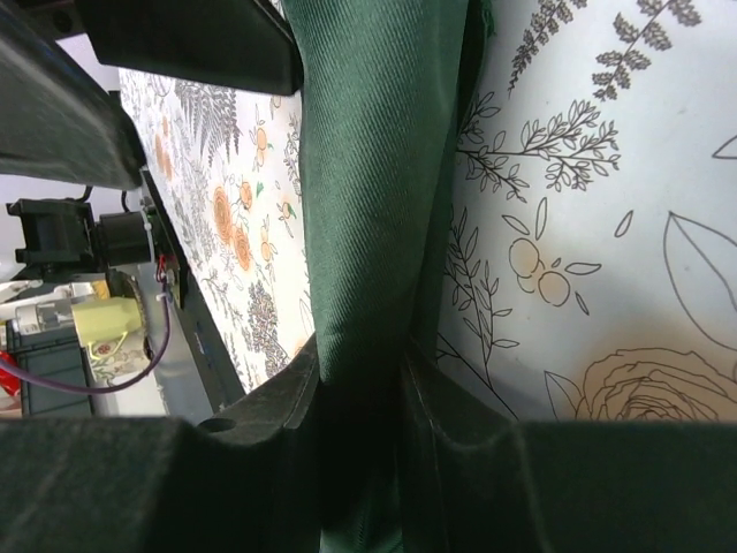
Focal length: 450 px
camera to the point at (509,362) distance pls Around 11.9 cm.
i need the depth for the point at (496,90) Around 10.8 cm.
Camera distance of the point at (359,391)? Around 11.1 cm.
In terms of distance from the camera, does the point at (221,343) exceed the point at (479,22)? (yes/no) Yes.
